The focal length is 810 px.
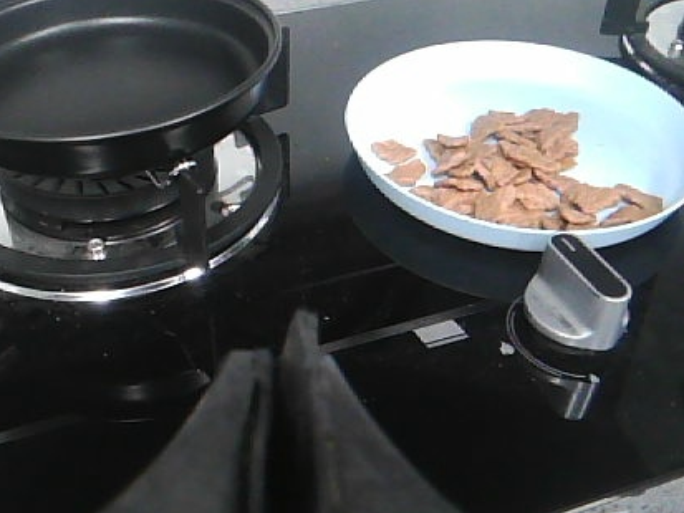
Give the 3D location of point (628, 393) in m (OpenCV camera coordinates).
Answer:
(0.112, 0.053, 0.332)

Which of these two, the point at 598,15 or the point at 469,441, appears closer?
the point at 469,441

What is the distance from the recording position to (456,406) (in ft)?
1.070

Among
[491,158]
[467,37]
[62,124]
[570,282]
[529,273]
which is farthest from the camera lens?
[467,37]

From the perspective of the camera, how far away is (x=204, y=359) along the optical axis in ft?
1.110

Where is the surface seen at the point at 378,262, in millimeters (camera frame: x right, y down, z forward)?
(17, 3, 387)

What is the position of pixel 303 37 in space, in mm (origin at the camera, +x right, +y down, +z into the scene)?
(-27, -153, 564)

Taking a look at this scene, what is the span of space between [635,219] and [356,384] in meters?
0.161

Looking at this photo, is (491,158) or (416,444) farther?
(491,158)

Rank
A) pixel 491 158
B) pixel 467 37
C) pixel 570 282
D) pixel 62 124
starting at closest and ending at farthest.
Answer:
1. pixel 570 282
2. pixel 62 124
3. pixel 491 158
4. pixel 467 37

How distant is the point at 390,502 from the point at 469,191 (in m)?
0.346

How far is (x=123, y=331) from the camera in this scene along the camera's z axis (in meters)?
0.348

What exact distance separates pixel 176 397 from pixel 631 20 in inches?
17.36

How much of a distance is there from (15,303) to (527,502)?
0.228 meters

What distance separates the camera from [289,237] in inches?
15.67

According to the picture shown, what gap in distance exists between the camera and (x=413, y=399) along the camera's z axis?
0.328 meters

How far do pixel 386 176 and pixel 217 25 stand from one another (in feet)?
0.382

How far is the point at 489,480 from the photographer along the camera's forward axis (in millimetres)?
302

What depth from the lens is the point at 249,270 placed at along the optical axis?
0.380 m

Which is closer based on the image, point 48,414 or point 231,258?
point 48,414

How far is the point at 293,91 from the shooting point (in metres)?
0.505

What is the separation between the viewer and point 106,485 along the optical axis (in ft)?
0.961

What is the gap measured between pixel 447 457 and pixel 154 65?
232 millimetres
